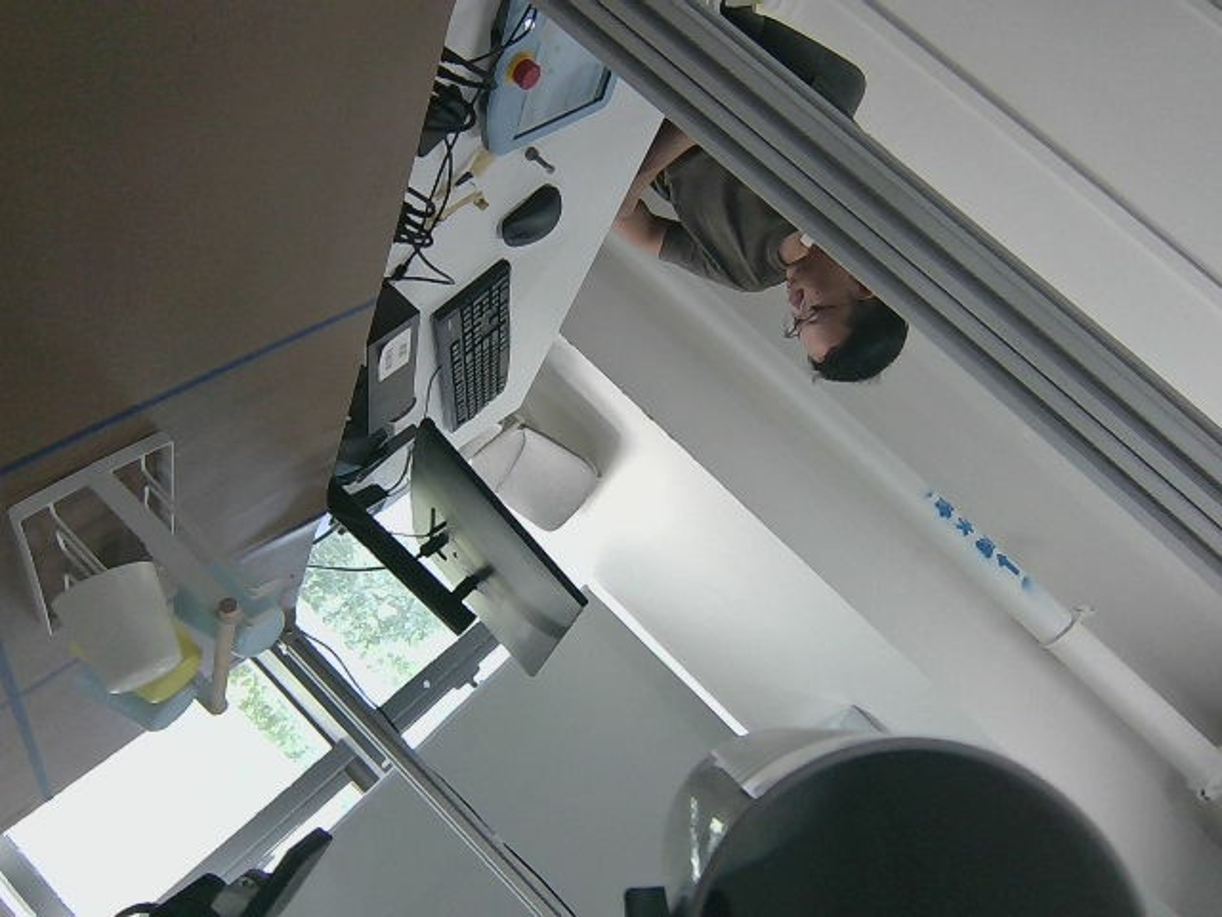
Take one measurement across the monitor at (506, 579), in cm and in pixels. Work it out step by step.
Real span ~ 31.8 cm
Edge pixels: (411, 470), (559, 640)
Span in pixels = sqrt((559 - 411)**2 + (640 - 470)**2) = 225 px
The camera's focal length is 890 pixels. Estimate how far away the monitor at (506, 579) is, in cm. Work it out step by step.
Depth = focal length * real span / span in pixels = 890 * 31.8 / 225 = 125.8 cm
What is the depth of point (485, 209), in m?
1.147
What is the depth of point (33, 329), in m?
0.565
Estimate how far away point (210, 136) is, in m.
0.562
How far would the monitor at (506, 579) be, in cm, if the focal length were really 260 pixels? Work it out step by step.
Depth = focal length * real span / span in pixels = 260 * 31.8 / 225 = 36.7 cm
